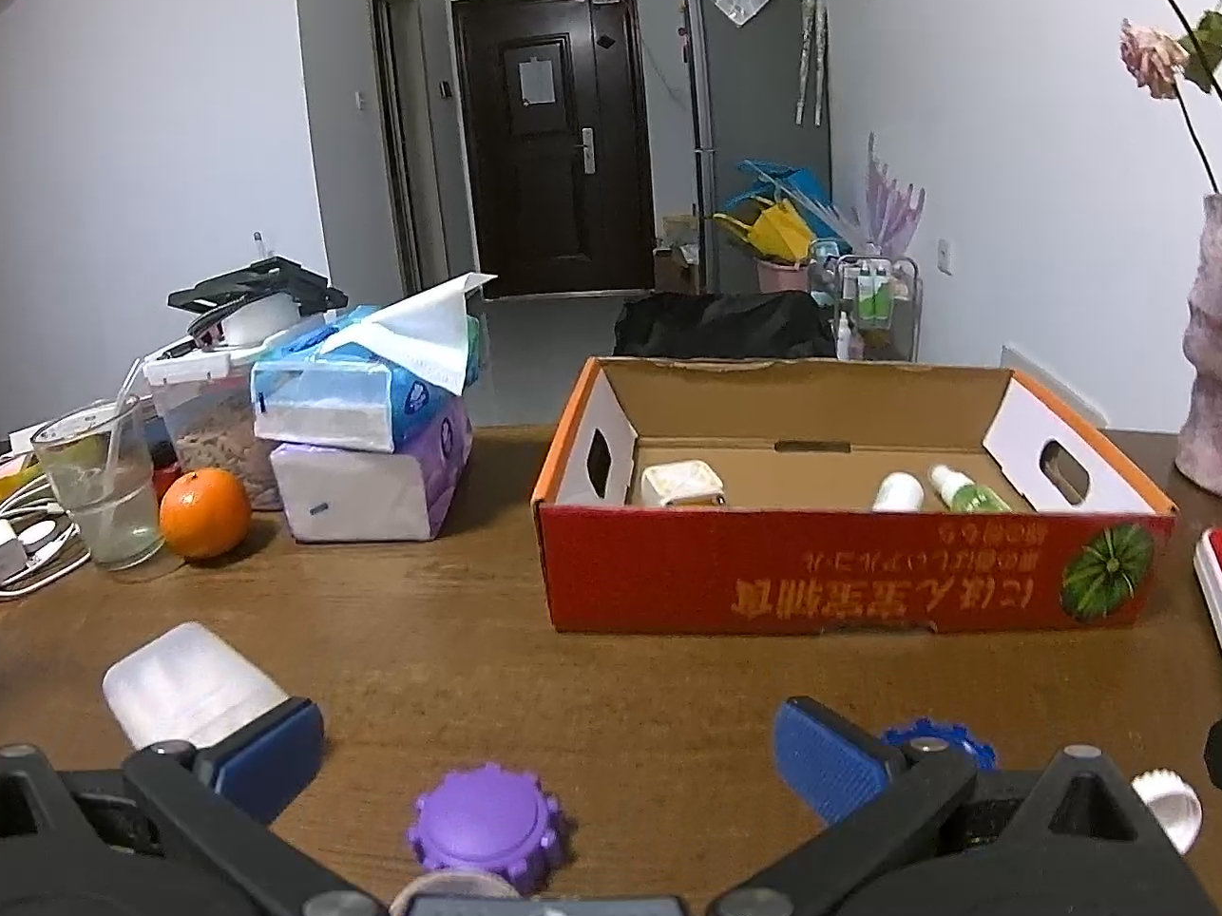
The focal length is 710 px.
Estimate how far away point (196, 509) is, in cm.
41.7
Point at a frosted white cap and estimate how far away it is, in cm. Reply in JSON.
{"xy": [189, 688], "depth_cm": 26.5}
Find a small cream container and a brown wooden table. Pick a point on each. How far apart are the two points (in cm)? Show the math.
Small cream container: at (682, 484), depth ≈ 39.8 cm
Brown wooden table: at (459, 617), depth ≈ 36.6 cm
Gap in the image plane ≈ 14.1 cm
Depth gap = 39.8 − 36.6 = 3.2 cm
Distance = √(gap in the image plane² + depth gap²) = √(14.1² + 3.2²) = 14.5 cm
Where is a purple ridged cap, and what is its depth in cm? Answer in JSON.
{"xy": [491, 830], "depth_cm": 22.5}
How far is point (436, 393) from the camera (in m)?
0.420
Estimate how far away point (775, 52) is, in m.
2.286
